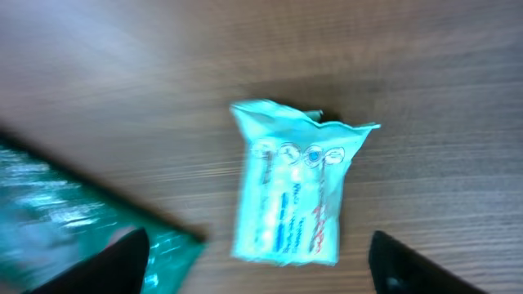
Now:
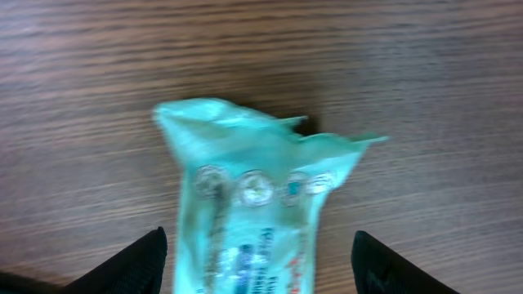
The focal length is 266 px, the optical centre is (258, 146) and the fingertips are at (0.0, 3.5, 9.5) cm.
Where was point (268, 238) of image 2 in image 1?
[295, 190]
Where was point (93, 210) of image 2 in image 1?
[192, 169]
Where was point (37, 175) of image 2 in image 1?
[163, 146]
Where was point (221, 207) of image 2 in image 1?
[269, 165]
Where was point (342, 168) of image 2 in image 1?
[349, 147]
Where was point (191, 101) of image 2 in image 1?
[254, 101]
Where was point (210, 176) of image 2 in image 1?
[262, 145]
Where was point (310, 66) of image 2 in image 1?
[333, 79]
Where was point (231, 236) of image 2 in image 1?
[274, 185]
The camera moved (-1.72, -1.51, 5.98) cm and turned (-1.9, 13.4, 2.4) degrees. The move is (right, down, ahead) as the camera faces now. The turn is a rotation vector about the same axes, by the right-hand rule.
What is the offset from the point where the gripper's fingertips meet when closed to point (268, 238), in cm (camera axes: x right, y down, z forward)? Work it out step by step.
In image 1: (295, 190)
Lens distortion: small
Without the rotation = (295, 190) rotated by (1.9, -13.4, -2.4) degrees = (234, 180)
Shift in y = 180 - 238 = -58 px
Pixels from centre = 180 - 146 = 34 px
Depth = (focal length * move down - pixels from centre * move ahead) / shift = (266 * (-1.51) - 34 * 5.98) / (-58) = (-401.66 - 203.32) / (-58) = -604.98 / (-58) = 10.4 cm
Right of the camera = (x - centre x) * depth / focal length = (268 - 258) * 10.4 / 266 = 0.4 cm
Down from the camera = (y - centre y) * depth / focal length = (238 - 146) * 10.4 / 266 = 3.6 cm
From the fingertips = (right, down, depth) - fingertips = (0.4, 3.6, 10.4) - (0.0, 3.5, 9.5) = (0.4, 0.1, 0.9) cm
If I closed now, would that point be between the fingertips? maybe
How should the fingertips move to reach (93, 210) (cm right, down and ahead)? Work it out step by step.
In image 1: (192, 169)
Lens distortion: small
Without the rotation = (192, 169) rotated by (1.9, -13.4, -2.4) degrees = (122, 166)
Shift in y = 166 - 210 = -44 px
Pixels from centre = 166 - 146 = 20 px
Depth = (focal length * move down - pixels from centre * move ahead) / shift = (266 * (-1.51) - 20 * 5.98) / (-44) = (-401.66 - 119.6) / (-44) = -521.26 / (-44) = 11.8 cm
Right of the camera = (x - centre x) * depth / focal length = (93 - 258) * 11.8 / 266 = -7.3 cm
Down from the camera = (y - centre y) * depth / focal length = (210 - 146) * 11.8 / 266 = 2.8 cm
From the fingertips = (right, down, depth) - fingertips = (-7.3, 2.8, 11.8) - (0.0, 3.5, 9.5) = (-7.3, -0.7, 2.3) cm
If I closed now, would that point be between the fingertips? no
